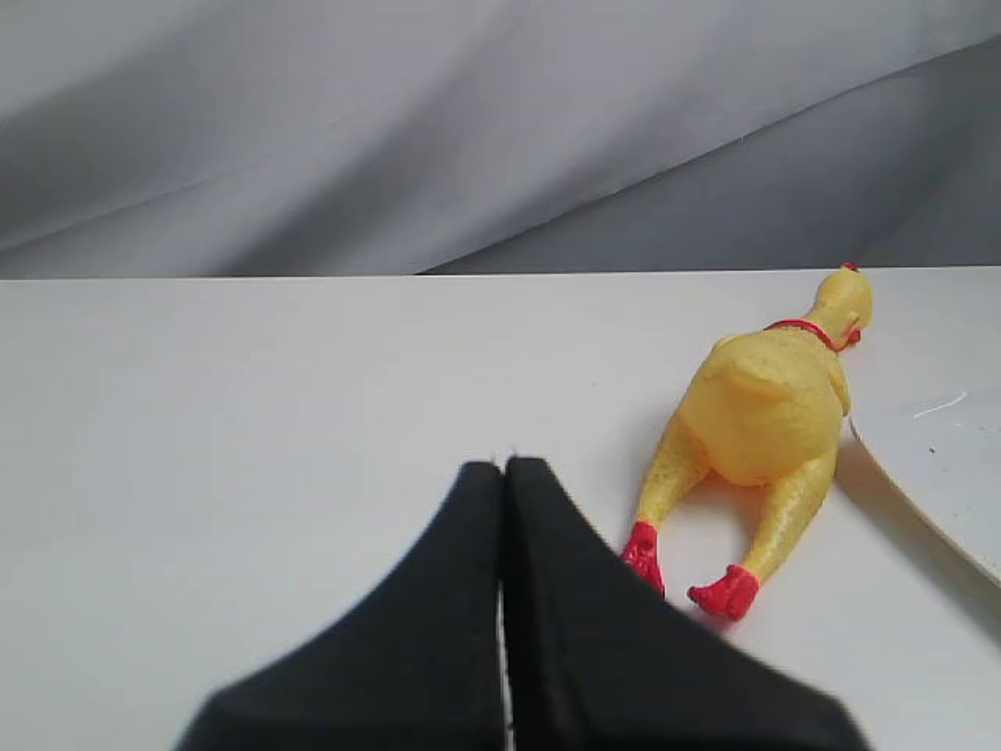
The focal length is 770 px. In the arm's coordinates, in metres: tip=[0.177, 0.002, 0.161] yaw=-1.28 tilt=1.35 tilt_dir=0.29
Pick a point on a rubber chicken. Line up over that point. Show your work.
Rubber chicken: at (762, 420)
Going straight down, the gripper lands: below the picture
Gap right in the picture ≈ 0.124 m
Gap up in the picture ≈ 0.198 m
Picture right, in the arm's axes = (cos(yaw), sin(yaw)) = (cos(-1.28), sin(-1.28)) = (0.287, -0.958)
Picture up, in the arm's axes = (-sin(yaw), cos(yaw)) = (0.958, 0.287)
Move = gap right × picture right + gap up × picture up = 0.124 × (0.287, -0.958) + 0.198 × (0.958, 0.287) = (0.225, -0.062) m
Target = tip + move = (0.177, 0.002) + (0.225, -0.062) = (0.402, -0.060) m
Distance to move = √(0.225² + (-0.062)²) = 0.233 m
Lined up before the move (within 0.02 m)? 0.233 ≥ 0.02, so no
